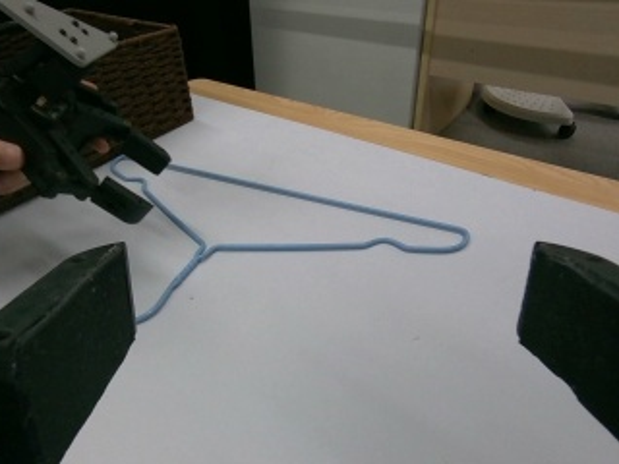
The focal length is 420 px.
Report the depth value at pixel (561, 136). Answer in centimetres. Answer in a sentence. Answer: As far as I can tell, pixel (561, 136) is 169.0 cm from the camera.
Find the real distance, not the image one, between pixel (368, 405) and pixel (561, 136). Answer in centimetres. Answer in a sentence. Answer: The direct distance between pixel (368, 405) and pixel (561, 136) works out to 179.4 cm.
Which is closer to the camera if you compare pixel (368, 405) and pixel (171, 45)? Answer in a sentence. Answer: Of pixel (171, 45) and pixel (368, 405), the one nearer the lens is pixel (368, 405).
